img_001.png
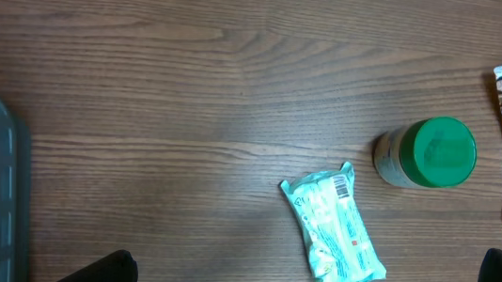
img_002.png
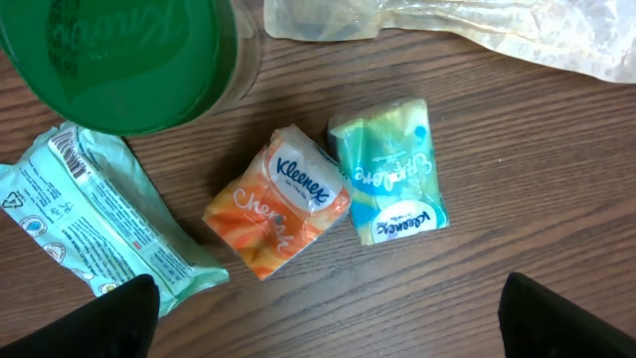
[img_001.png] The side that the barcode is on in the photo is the right.
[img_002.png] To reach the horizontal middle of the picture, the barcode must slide right.
